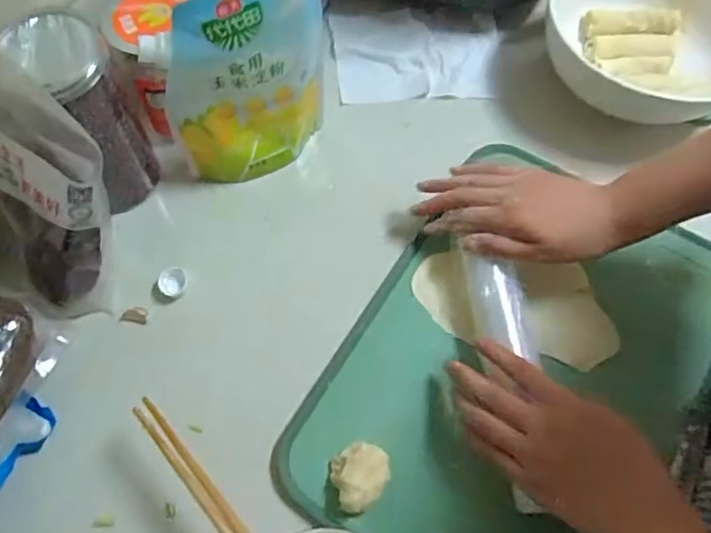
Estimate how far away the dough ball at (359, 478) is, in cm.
42.5
